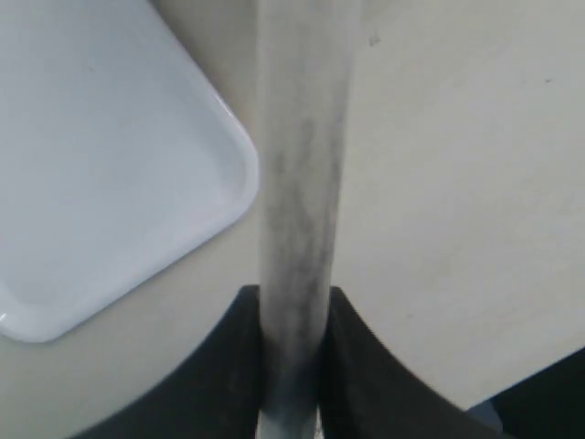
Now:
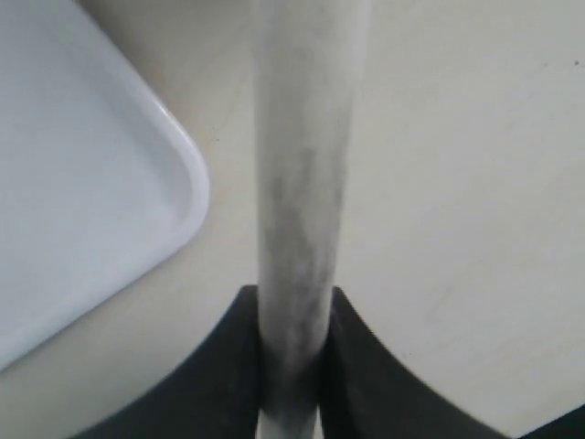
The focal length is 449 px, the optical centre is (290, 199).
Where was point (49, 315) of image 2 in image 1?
[121, 279]
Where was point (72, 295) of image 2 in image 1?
[141, 263]
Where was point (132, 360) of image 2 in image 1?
[186, 321]
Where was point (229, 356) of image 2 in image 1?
on the gripper
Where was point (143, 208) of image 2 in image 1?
[204, 189]
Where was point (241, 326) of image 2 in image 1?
on the gripper
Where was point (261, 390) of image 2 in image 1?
on the gripper
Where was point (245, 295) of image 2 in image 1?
on the gripper
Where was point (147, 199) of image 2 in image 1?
[207, 182]
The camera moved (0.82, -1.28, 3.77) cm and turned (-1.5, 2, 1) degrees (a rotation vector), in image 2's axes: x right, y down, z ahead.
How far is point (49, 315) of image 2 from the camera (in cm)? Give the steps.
In image 1: (121, 279)
Lens distortion: small
Corrected for the turn = (121, 279) rotated by (1.5, -2, -1) degrees = (105, 271)
Disparity in x = 105 − 49 = 56 px
Pixels from centre = 105 − 290 = -185 px
Depth = (focal length × move right − pixels from centre × move ahead) ÷ disparity = (449 × 0.82 − (-185) × 3.77) ÷ 56 = (368.18 − (-697.45)) ÷ 56 = 1065.63 ÷ 56 = 19.0 cm
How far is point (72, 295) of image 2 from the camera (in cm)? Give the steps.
In image 1: (141, 263)
Lens distortion: small
Corrected for the turn = (141, 263) rotated by (1.5, -2, -1) degrees = (125, 255)
Disparity in x = 125 − 72 = 53 px
Pixels from centre = 125 − 290 = -165 px
Depth = (focal length × move right − pixels from centre × move ahead) ÷ disparity = (449 × 0.82 − (-165) × 3.77) ÷ 53 = (368.18 − (-622.05)) ÷ 53 = 990.23 ÷ 53 = 18.7 cm
